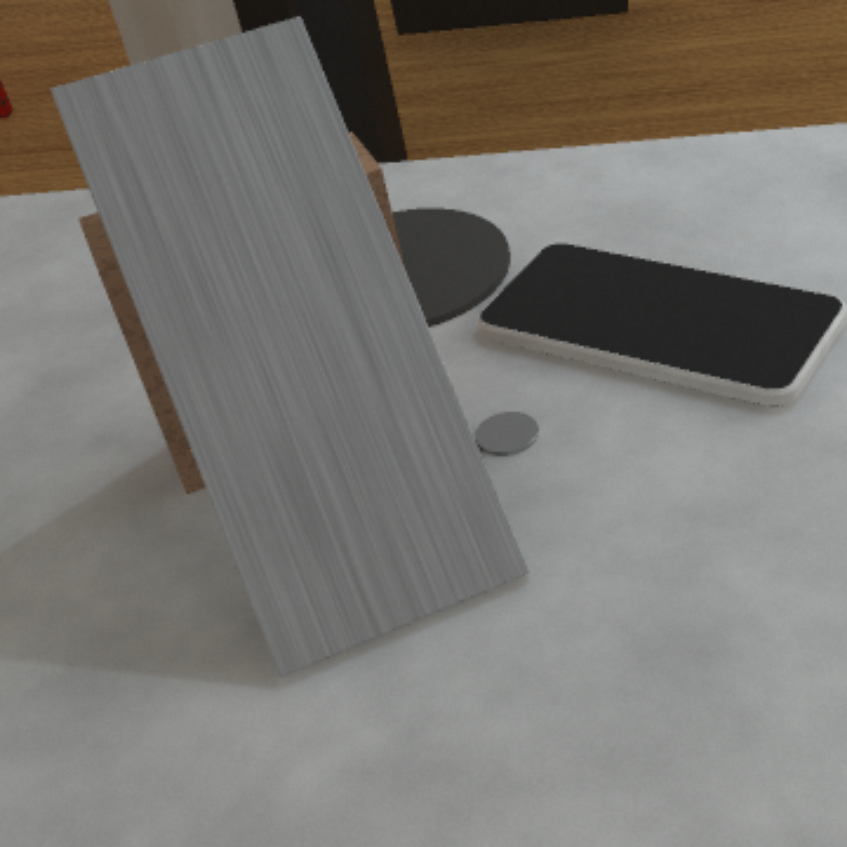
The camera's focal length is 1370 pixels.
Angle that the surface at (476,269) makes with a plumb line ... 90 degrees
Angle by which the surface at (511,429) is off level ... 0 degrees
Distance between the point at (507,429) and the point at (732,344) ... 9.7cm
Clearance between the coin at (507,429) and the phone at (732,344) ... 3.8cm
